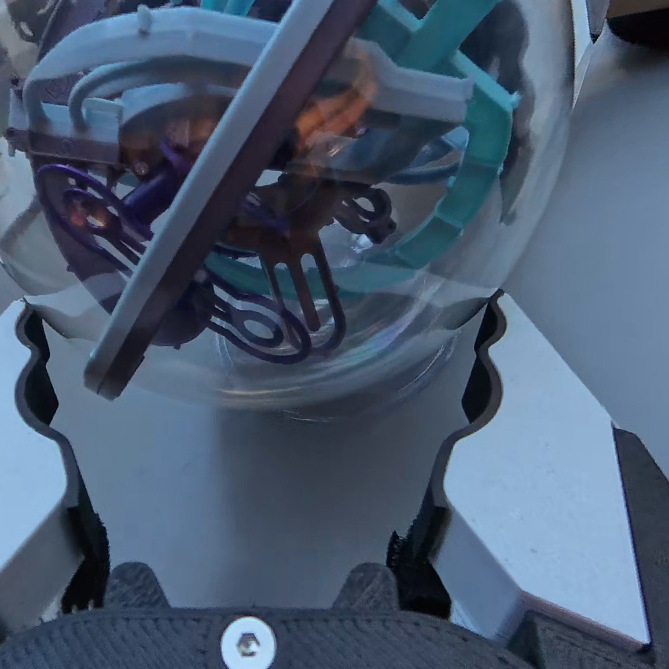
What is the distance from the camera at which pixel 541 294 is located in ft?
0.681

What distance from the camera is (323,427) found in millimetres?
187

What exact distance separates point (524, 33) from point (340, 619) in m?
0.100

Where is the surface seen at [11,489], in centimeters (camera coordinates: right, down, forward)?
(-5.0, 2.4, 6.5)

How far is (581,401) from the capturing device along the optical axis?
0.096 meters

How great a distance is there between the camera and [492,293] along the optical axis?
120mm

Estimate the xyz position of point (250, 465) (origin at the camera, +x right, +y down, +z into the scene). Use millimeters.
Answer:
(-35, 51, 182)

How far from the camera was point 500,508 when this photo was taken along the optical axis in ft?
0.242

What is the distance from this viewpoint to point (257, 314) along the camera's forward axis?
3.46 inches

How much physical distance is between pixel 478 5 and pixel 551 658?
9.4 centimetres

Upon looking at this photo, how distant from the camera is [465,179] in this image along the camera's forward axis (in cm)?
9.0

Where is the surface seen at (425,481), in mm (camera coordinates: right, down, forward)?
(29, 50, 169)

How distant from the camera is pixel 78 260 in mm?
81

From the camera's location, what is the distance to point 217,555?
163 mm

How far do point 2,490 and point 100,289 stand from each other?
38mm

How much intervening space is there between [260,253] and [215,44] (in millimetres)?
33
